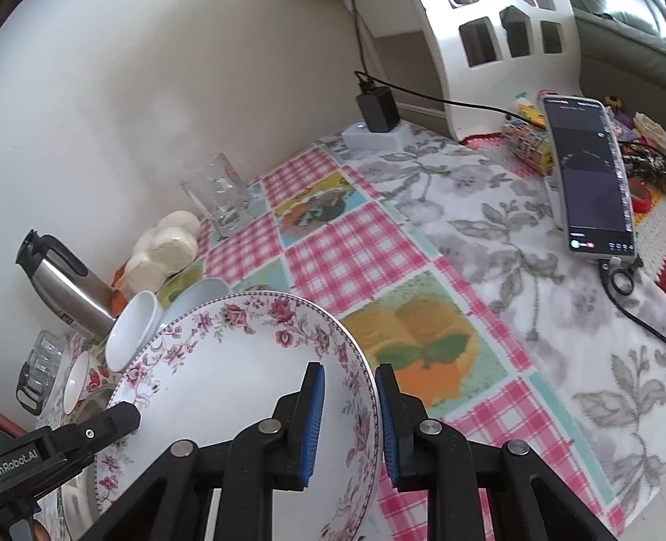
Input: Looking at this photo, is the surface at x=140, y=433 or the surface at x=129, y=478 farther from where the picture was taken?
Output: surface at x=140, y=433
Input: Looking at this photo, is the surface at x=470, y=369 or the surface at x=518, y=215 farther from where the picture was taken?
Output: surface at x=518, y=215
Input: Where along the depth axis is the surface at x=449, y=397, counting from the camera (centimeters)? Leave out the unit.
Output: 17.0
